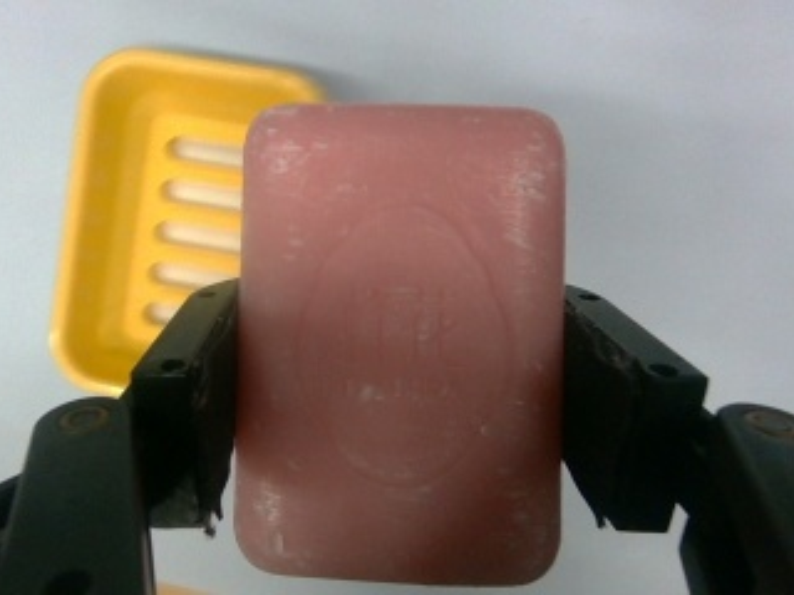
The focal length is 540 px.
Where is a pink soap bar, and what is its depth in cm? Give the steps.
Location: (400, 286)
Opposite edges: (240, 342), (560, 347)
Size in pixels = sqrt((560 - 240)^2 + (347 - 342)^2) = 320 px
Physical size: about 4.8 cm
Depth = focal length * physical size / size in pixels = 540 * 4.8 / 320 = 8.1 cm
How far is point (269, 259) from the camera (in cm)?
7.8
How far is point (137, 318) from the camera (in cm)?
22.4
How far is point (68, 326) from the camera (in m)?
0.205
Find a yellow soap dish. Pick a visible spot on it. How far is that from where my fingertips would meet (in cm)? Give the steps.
Where the fingertips would meet: pixel (379, 328), depth: about 11.2 cm
Yellow soap dish: pixel (172, 107), depth: about 21.4 cm
Ahead = object depth - fingertip depth = 21.4 - 11.2 = 10.2 cm
Right of the fingertips: about -7.4 cm
Down from the fingertips: about -8.2 cm
Total distance = sqrt(ahead^2 + right^2 + down^2) = sqrt(10.2^2 + (-7.4)^2 + (-8.2)^2) = 15.0 cm
